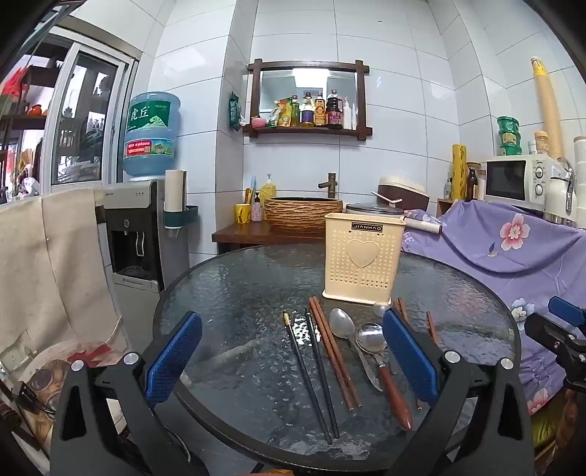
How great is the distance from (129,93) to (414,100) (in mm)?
1732

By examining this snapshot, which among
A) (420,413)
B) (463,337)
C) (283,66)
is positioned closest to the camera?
(420,413)

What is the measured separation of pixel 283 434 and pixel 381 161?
142.4 centimetres

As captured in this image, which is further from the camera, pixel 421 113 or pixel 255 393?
pixel 421 113

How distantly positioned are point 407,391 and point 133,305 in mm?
1124

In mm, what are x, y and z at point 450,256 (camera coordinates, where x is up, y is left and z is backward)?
(-43, -648, -757)

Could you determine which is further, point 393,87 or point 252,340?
point 393,87

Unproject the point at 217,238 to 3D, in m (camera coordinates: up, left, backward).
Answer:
(0.037, 0.338, -0.975)

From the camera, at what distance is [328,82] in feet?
3.786

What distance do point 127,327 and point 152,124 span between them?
3.321 ft

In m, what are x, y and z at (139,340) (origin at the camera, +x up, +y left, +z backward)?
(-0.505, 0.820, -0.918)

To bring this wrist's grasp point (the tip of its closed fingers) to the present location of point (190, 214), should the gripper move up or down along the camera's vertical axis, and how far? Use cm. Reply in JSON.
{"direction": "up", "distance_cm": 17.0}

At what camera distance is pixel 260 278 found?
51.2cm

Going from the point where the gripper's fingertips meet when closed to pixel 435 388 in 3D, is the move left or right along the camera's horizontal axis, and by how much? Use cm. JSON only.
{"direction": "right", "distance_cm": 4.8}

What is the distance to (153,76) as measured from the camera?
837 millimetres

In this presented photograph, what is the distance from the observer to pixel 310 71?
1.138 meters

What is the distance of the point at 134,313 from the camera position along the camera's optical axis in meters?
0.871

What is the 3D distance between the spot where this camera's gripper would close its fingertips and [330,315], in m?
0.222

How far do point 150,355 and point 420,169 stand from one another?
1568 millimetres

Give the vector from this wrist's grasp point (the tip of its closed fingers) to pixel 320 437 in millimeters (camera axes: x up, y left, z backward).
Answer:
(-139, -25, -17)

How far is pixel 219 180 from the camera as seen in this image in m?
1.022

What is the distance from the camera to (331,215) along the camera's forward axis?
43.4cm

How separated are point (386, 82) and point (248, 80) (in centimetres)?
91.9

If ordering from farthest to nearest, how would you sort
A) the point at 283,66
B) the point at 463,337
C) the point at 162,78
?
1. the point at 283,66
2. the point at 162,78
3. the point at 463,337

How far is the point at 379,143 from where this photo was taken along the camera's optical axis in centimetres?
122.6

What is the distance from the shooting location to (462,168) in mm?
1020
